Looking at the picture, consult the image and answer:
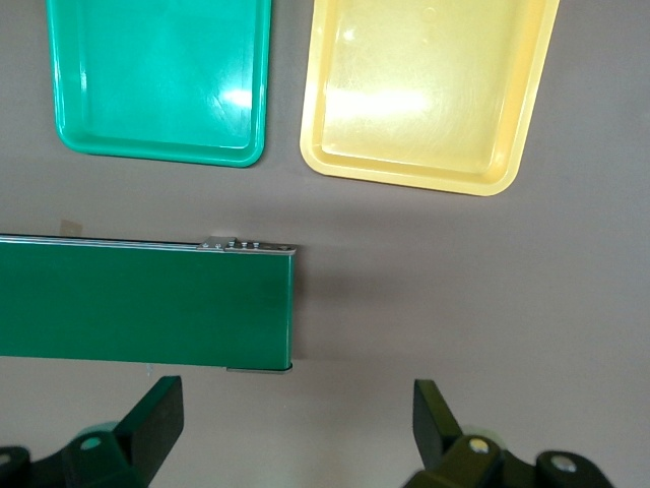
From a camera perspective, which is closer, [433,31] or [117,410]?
[433,31]

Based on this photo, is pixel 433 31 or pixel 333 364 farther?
pixel 333 364

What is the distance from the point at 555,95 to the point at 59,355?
27.27 inches

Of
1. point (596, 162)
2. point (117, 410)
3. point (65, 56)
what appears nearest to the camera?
point (65, 56)

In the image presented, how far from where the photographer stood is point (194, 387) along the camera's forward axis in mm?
577

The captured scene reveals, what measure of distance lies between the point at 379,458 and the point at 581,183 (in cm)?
48.5

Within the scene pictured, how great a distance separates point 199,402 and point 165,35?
49.8 cm

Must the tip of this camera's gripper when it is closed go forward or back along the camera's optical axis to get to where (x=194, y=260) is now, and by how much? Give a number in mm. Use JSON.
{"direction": "forward", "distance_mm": 296}

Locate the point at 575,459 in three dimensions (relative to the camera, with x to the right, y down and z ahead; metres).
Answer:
(0.061, 0.052, 0.095)

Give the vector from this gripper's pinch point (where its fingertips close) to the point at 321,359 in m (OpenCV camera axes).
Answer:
(0.002, 0.103, 0.399)

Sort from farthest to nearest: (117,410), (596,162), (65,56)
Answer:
(117,410) → (596,162) → (65,56)

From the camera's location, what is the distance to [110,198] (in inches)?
20.20

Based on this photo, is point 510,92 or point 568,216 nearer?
point 510,92

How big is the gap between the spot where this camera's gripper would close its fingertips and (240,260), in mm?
314

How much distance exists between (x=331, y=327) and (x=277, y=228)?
158 mm

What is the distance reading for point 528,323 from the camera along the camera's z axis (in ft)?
1.789

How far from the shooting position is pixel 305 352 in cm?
56.0

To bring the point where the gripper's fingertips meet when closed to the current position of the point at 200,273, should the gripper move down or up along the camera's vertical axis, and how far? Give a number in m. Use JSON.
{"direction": "up", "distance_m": 0.026}

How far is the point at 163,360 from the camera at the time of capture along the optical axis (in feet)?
1.601

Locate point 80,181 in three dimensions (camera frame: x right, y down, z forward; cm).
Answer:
(-32.2, -8.4, 50.8)

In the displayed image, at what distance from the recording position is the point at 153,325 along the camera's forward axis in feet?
1.572

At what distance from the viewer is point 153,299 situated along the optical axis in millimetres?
472

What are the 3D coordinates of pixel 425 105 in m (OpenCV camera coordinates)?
(0.119, -0.172, 0.481)

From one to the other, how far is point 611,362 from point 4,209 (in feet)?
2.839

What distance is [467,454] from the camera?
0.101m

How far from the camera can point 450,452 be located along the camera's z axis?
0.103 meters

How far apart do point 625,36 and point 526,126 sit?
0.151 meters
